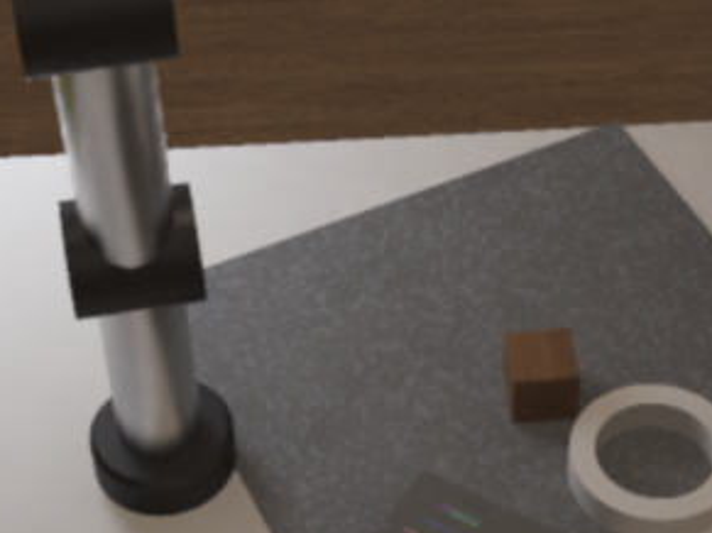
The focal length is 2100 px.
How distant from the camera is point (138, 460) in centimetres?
130.8

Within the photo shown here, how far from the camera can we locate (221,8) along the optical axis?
2.93 metres

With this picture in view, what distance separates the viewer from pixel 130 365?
124.1 cm

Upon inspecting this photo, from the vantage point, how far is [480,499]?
50.82 inches

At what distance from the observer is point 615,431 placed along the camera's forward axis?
1.35 metres

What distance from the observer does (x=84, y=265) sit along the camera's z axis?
1171 millimetres

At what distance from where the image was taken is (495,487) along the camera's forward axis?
1.33 meters

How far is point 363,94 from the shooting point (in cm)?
279.7

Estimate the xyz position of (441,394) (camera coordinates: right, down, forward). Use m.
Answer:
(0.056, 0.084, 1.383)

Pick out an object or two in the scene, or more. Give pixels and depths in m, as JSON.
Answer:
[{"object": "cube", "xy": [541, 375], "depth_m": 1.336}]
